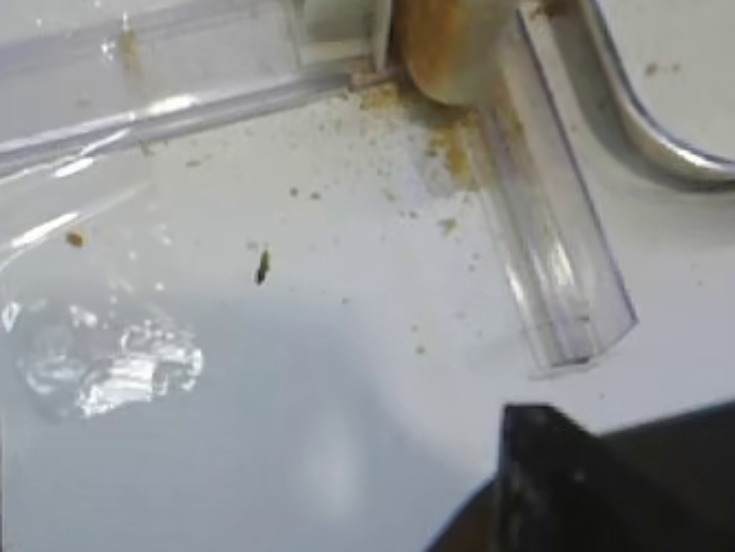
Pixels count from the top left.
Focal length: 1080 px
(1) Find the depth of the spot at (603, 78). I need it in centimeters. Round it. Spell it out.
Solution: Twenty-nine centimetres.
(2) In this photo, does the spot at (477, 402) lie less than 40 centimetres from the point the shot was taken from?
Solution: Yes.
(3) Depth of the spot at (574, 336) from the viewer in centimeters? Round it. Spell it out.
Solution: Twenty-seven centimetres.
(4) Find the distance between the spot at (382, 332) and the camera. I need it in centimeters. Round it. Spell it out.
Solution: Twenty-seven centimetres.
